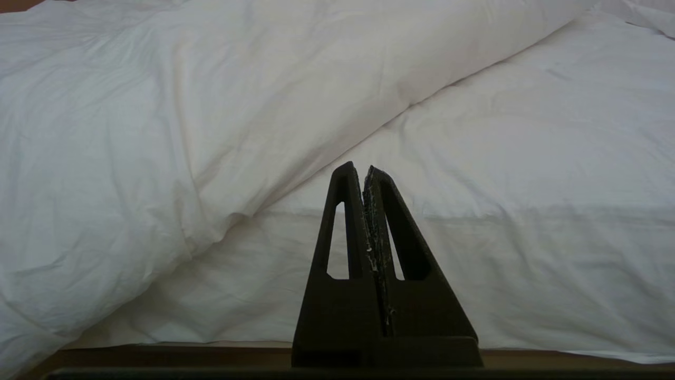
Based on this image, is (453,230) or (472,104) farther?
(472,104)

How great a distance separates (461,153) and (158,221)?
32.0cm

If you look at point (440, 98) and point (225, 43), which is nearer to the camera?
point (225, 43)

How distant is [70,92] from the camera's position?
13.22 inches

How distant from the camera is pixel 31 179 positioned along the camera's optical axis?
0.296 m

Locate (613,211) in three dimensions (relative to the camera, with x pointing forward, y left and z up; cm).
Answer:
(34.3, -28.1, -2.0)

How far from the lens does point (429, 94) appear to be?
474 millimetres

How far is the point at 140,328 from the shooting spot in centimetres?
45.8

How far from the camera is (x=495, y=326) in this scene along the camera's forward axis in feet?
1.383

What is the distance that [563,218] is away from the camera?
0.347m

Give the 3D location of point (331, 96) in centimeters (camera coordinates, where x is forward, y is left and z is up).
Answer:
(35.8, 0.6, 9.9)

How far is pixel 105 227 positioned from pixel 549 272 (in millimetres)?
443

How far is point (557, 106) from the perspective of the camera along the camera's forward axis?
478mm

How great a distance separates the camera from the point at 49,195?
0.295 metres

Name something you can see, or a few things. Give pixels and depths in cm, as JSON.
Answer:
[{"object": "fitted sheet", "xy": [500, 159], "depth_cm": 37.7}]

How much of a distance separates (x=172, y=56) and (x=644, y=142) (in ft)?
1.823

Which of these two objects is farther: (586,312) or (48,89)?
(586,312)

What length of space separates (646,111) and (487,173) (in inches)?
11.51
